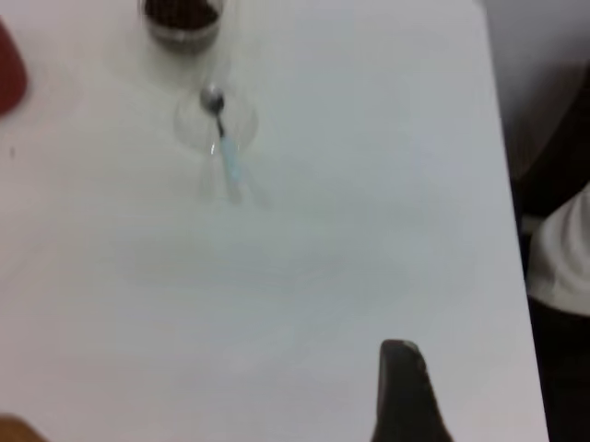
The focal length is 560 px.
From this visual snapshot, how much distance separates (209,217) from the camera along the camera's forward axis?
0.546 metres

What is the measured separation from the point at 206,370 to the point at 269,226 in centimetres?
15.0

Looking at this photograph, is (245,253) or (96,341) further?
(245,253)

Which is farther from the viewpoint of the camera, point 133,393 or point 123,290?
point 123,290

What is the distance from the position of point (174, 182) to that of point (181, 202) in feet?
0.077

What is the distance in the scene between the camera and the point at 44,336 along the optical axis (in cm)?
47.5

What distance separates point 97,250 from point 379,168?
0.295 m

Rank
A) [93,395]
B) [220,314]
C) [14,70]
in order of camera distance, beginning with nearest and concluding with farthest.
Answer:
[93,395]
[220,314]
[14,70]

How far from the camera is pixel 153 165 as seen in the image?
1.855ft

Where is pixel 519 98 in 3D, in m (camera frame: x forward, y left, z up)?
(1.015, -0.411, 0.229)

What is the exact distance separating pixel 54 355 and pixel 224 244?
0.173 m

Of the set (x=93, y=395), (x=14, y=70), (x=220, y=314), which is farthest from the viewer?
(x=14, y=70)

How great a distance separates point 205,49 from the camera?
592 millimetres

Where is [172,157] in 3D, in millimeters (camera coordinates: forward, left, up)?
(572, 119, 70)

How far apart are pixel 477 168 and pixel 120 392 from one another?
1.383 feet

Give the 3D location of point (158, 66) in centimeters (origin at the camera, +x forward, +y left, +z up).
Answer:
(62.3, 14.6, 17.7)

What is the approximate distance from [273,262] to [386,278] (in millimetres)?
110

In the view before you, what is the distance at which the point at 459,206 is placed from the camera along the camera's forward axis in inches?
23.00

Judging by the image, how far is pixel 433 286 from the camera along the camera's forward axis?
0.538 metres

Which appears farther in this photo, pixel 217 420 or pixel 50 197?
pixel 50 197

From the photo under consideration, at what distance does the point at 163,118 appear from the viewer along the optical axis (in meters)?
0.593

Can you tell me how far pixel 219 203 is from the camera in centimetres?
55.4

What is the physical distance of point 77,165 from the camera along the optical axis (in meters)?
0.555
